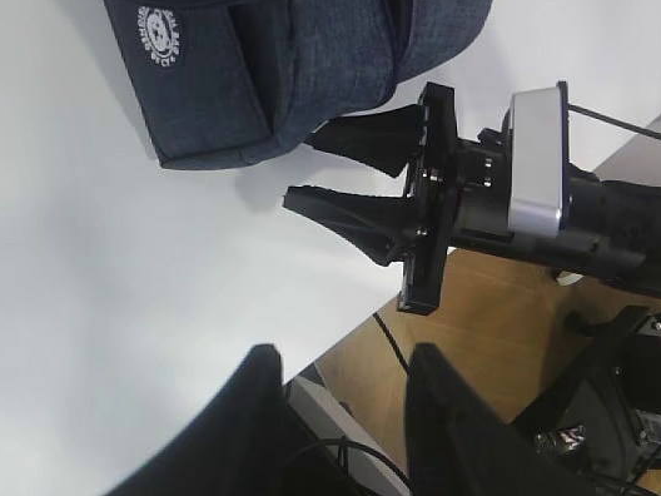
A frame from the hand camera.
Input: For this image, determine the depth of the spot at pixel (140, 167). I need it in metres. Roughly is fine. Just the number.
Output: 0.37
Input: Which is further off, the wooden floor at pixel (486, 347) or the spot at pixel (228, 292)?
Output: wooden floor at pixel (486, 347)
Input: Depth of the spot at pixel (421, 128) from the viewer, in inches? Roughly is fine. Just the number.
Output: 12
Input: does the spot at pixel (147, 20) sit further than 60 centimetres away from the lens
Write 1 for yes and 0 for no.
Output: 0
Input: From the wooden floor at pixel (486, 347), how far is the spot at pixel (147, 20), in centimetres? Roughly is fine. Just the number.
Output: 141
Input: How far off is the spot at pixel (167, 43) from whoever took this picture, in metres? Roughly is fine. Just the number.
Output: 0.29
